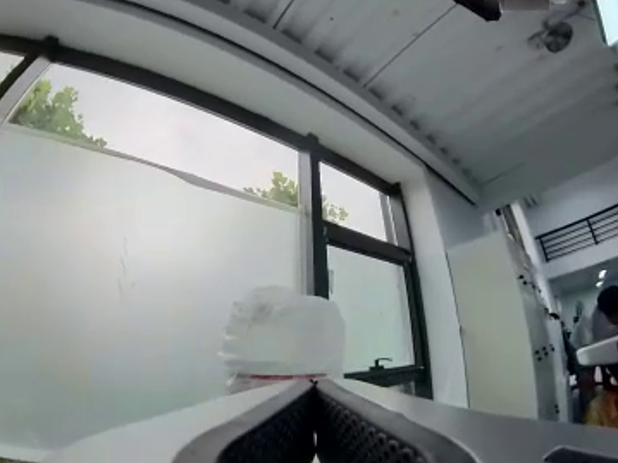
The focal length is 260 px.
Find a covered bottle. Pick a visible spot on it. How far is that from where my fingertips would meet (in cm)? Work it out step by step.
Where the fingertips would meet: pixel (328, 374), depth ≈ 11.0 cm
Covered bottle: pixel (279, 339), depth ≈ 45.8 cm
Ahead = object depth - fingertip depth = 45.8 - 11.0 = 34.8 cm
Right of the fingertips ≈ -6.5 cm
Down from the fingertips ≈ 10.1 cm
Distance = sqrt(ahead^2 + right^2 + down^2) = sqrt(34.8^2 + (-6.5)^2 + 10.1^2) = 36.8 cm
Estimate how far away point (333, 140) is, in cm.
172.1
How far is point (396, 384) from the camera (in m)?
1.443
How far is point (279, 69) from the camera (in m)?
1.286
